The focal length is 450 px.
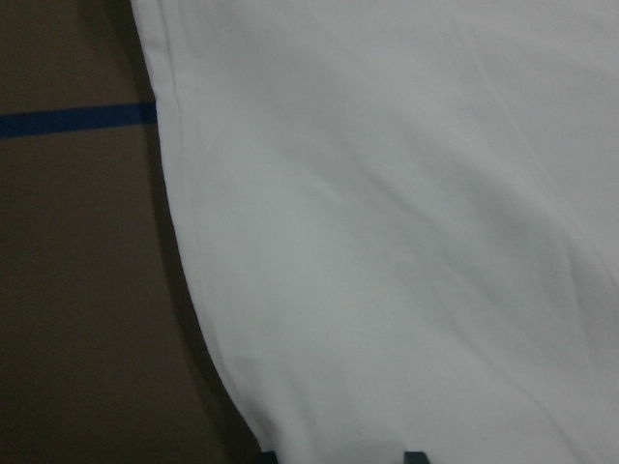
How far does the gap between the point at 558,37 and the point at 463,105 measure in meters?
0.09

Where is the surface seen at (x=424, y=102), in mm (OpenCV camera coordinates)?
(55, -64, 217)

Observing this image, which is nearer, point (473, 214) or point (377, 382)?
point (377, 382)

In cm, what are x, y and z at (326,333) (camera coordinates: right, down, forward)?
(0.6, 3.8, 17.5)

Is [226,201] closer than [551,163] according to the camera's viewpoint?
Yes

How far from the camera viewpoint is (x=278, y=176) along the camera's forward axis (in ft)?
0.63

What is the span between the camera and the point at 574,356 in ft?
0.65

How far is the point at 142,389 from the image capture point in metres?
0.16

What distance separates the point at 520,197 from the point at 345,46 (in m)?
0.11

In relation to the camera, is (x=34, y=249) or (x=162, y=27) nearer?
(x=34, y=249)

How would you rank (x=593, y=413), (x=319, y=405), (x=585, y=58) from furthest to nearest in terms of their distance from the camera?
(x=585, y=58), (x=593, y=413), (x=319, y=405)

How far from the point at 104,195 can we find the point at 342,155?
0.10 meters

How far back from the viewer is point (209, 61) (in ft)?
0.66

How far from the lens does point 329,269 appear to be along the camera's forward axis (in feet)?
0.60

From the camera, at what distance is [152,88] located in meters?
0.19

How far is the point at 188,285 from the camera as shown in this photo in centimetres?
17.1

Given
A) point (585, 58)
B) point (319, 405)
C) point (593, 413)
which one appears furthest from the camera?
point (585, 58)

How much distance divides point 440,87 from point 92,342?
0.19 m

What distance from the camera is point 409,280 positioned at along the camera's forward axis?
0.628ft

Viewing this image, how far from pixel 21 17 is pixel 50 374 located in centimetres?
15.0

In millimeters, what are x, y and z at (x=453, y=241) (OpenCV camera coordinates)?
(63, 3, 198)

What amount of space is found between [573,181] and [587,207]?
0.01 meters

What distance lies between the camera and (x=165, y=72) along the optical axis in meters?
0.20
